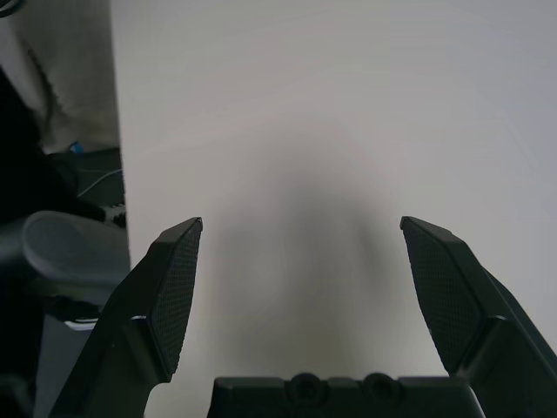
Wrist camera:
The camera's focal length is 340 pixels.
Query: Along the viewing direction, how far away is the spot at column 271, row 192? I need it in metres.
Result: 0.215
Query: Is the spot at column 205, row 107 less than 0.4 m out from the lens? Write 1 for yes and 0 for no.
Result: 1
Query: Which object, the spot at column 352, row 338 or the spot at column 27, row 272, has more distance to the camera?
Result: spot at column 27, row 272
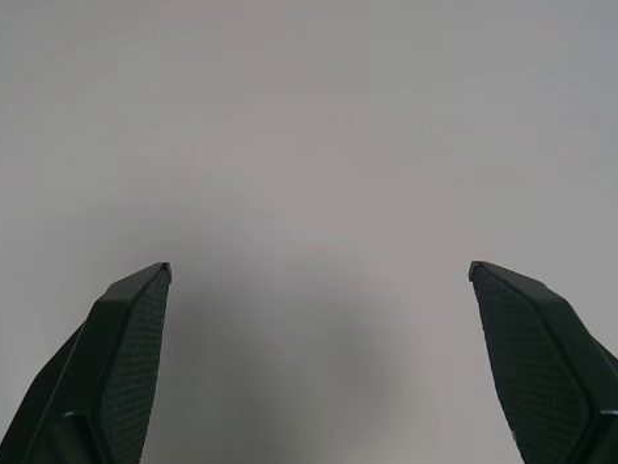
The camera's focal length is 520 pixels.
Query: Along the viewing direction, how far away is the spot at column 578, row 433? I need it in metres.
Result: 0.081
Query: Is the spot at column 70, row 165 less than 0.6 m out from the lens? Write 1 for yes and 0 for no.
Result: 1
Query: Which object, the spot at column 172, row 215 or the spot at column 402, row 455, has more distance to the camera?
Result: spot at column 172, row 215
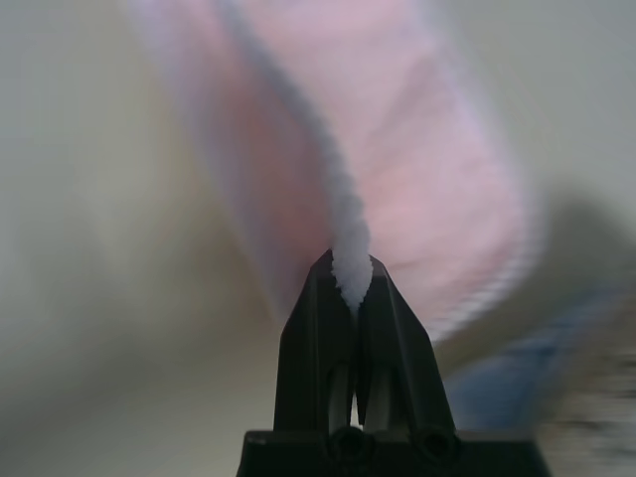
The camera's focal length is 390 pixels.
Query: Along the viewing direction, how far away is the spot at column 68, row 33? I need it in metres.
Result: 0.205
Query: Is the spot at column 149, row 292 less than 0.1 m out from the lens? Write 1 for yes and 0 for no.
Result: 0
Query: Which object, the spot at column 147, row 211 or the spot at column 507, row 67, has more distance to the camera?
Result: spot at column 507, row 67
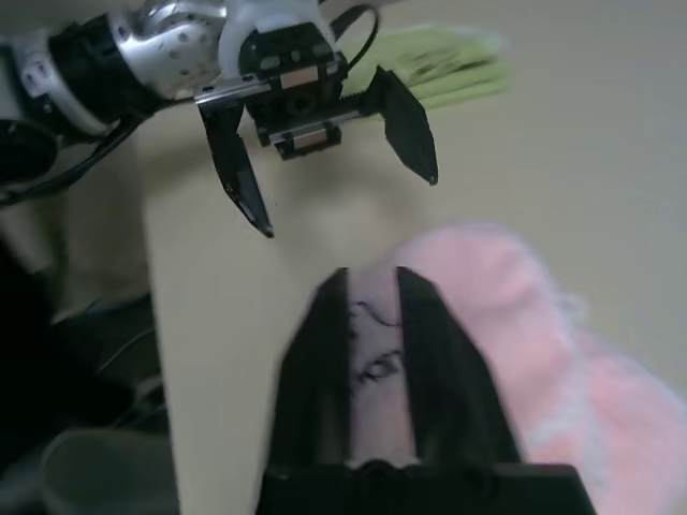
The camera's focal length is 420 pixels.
Query: Along the viewing direction, how far away is the spot at column 75, row 119? I need it in metres.
Result: 0.271
Query: Is the spot at column 104, row 62 less than 0.4 m out from the lens? Write 1 for yes and 0 for no.
Result: 1
Query: Which object, the spot at column 196, row 485 or the spot at column 171, row 350, has more distance to the camera?
Result: spot at column 171, row 350
